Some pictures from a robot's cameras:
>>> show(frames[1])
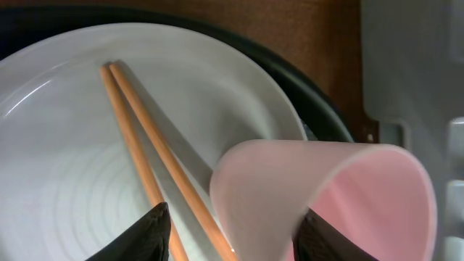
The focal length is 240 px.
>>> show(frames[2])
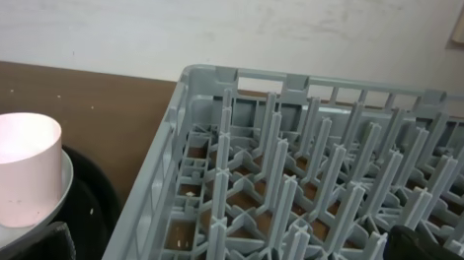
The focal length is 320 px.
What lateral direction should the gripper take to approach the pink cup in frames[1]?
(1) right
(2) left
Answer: 1
